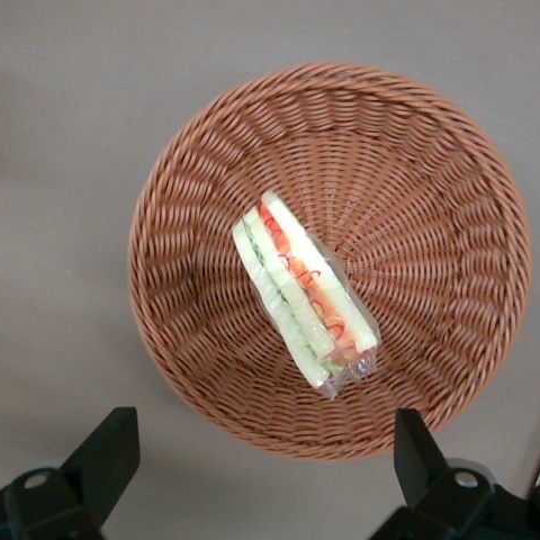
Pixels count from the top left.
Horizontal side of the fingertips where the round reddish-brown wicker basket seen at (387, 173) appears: right
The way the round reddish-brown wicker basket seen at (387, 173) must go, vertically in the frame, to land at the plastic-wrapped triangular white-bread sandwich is down.
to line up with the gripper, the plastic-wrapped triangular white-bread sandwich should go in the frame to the left.
